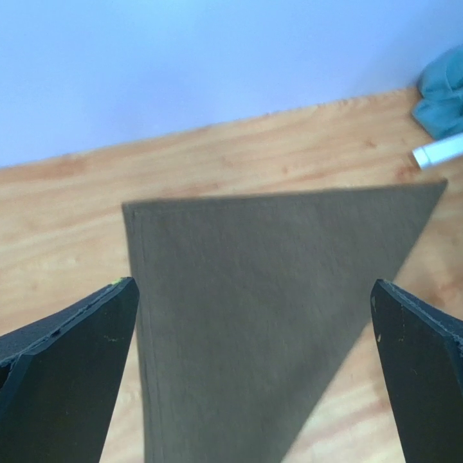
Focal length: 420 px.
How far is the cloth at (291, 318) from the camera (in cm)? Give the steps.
True size ~ 30.2 cm
Opposite edges: (284, 196), (299, 430)
Size in pixels = sqrt((299 - 284)**2 + (430 - 196)**2) = 234 px
Depth = focal length * true size / size in pixels = 420 * 30.2 / 234 = 54.2 cm
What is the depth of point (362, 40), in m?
0.548
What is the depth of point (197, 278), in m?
0.530
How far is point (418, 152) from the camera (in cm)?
63.3
